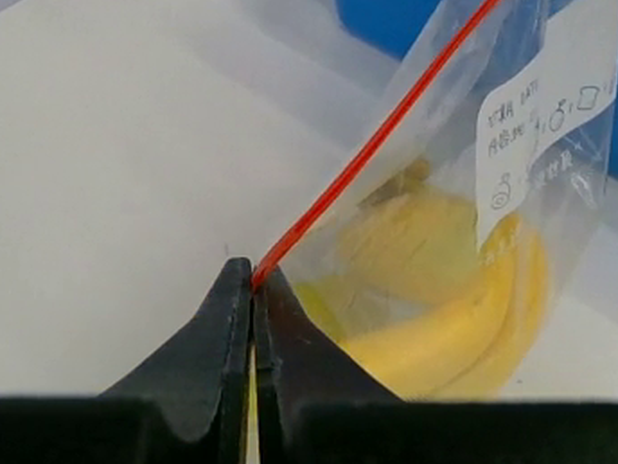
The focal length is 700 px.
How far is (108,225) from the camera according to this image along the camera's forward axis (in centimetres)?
44.9

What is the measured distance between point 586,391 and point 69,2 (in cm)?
47.9

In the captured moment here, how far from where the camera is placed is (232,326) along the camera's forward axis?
10.7 cm

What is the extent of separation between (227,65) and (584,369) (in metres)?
0.323

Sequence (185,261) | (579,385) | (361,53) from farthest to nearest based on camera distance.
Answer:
(361,53)
(185,261)
(579,385)

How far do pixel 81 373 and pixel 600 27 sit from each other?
1.030ft

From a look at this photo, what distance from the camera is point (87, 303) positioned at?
41.9 cm

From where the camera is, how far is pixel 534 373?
404 millimetres

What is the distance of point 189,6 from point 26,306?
284 millimetres

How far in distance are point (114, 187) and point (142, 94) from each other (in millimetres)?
87

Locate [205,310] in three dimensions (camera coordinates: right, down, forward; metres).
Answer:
(-0.017, 0.013, 0.114)

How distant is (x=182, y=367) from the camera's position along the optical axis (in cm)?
9.0

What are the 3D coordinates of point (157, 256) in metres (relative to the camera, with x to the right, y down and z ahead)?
(-0.096, 0.015, 0.438)

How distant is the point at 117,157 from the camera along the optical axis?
0.480 m

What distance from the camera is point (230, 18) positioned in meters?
0.558

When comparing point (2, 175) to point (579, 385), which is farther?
point (2, 175)

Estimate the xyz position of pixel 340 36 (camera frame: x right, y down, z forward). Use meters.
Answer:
(0.025, -0.154, 0.550)

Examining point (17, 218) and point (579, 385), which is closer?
point (579, 385)

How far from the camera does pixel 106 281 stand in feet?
1.404

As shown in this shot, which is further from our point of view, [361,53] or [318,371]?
[361,53]

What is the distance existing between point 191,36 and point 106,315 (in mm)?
245

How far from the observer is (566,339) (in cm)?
41.6

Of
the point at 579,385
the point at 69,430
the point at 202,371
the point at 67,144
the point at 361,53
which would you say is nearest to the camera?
the point at 69,430
